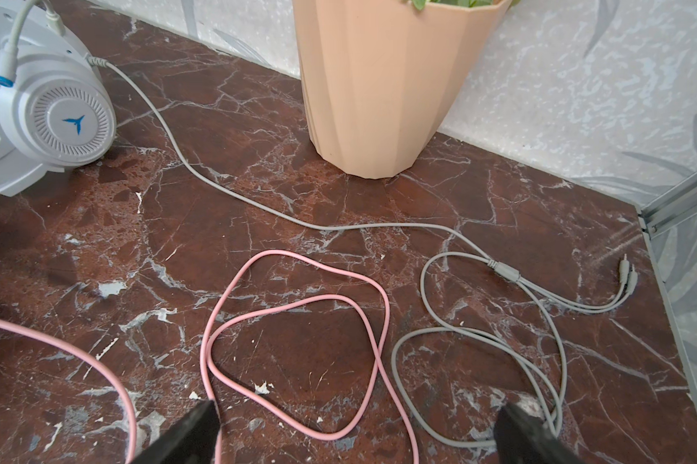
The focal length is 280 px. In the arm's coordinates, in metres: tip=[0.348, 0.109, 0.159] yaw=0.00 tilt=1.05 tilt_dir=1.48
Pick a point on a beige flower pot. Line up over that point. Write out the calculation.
Beige flower pot: pixel (387, 58)
Going straight down, the gripper lands at: (321, 434)
Gap right in the picture: about 0.031 m
Gap up in the picture: about 0.234 m
Picture right, in the arm's axes = (cos(yaw), sin(yaw)) = (cos(0.00), sin(0.00)) = (1.000, 0.000)
Picture up, in the arm's axes = (-sin(yaw), cos(yaw)) = (0.000, 1.000)
Move = gap right * picture right + gap up * picture up = 0.031 * (1.000, 0.000) + 0.234 * (0.000, 1.000) = (0.031, 0.234) m
Goal = tip + move = (0.348, 0.109) + (0.031, 0.234) = (0.379, 0.343) m
Length of the move = sqrt(0.031^2 + 0.234^2) = 0.236 m
Lined up before the move (within 0.02 m)? 0.236 >= 0.02, so no
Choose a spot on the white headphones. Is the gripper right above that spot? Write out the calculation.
White headphones: pixel (40, 98)
Going straight down, the gripper lands at: (321, 434)
Gap right in the picture: about -0.250 m
Gap up in the picture: about 0.224 m
Picture right, in the arm's axes = (cos(yaw), sin(yaw)) = (cos(0.00), sin(0.00)) = (1.000, 0.000)
Picture up, in the arm's axes = (-sin(yaw), cos(yaw)) = (0.000, 1.000)
Move = gap right * picture right + gap up * picture up = -0.250 * (1.000, 0.000) + 0.224 * (0.000, 1.000) = (-0.250, 0.224) m
Goal = tip + move = (0.348, 0.109) + (-0.250, 0.224) = (0.098, 0.333) m
Length of the move = sqrt((-0.250)^2 + 0.224^2) = 0.336 m
Lined up (within 0.02 m)? 0.336 >= 0.02, so no
